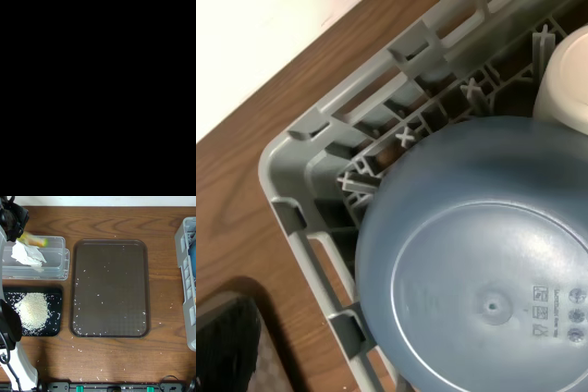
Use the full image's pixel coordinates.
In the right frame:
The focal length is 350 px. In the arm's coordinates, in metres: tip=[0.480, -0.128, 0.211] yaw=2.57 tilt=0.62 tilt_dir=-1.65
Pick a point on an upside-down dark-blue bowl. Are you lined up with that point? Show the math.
Upside-down dark-blue bowl: at (518, 273)
Spot straight below the gripper: (484, 280)
Error right in the image ≈ 0.016 m
Error up in the image ≈ 0.004 m
Image right, in the arm's axes = (cos(yaw), sin(yaw)) = (cos(2.57), sin(2.57)) = (-0.841, 0.541)
Image up, in the arm's axes = (-sin(yaw), cos(yaw)) = (-0.541, -0.841)
Move = error right × image right + error up × image up = 0.016 × (-0.841, 0.541) + 0.004 × (-0.541, -0.841) = (-0.016, 0.005) m
Goal = tip + move = (0.480, -0.128) + (-0.016, 0.005) = (0.464, -0.123) m
Distance to move = √((-0.016)² + 0.005²) = 0.017 m
Lined up (within 0.02 m)? 0.017 < 0.02, so yes
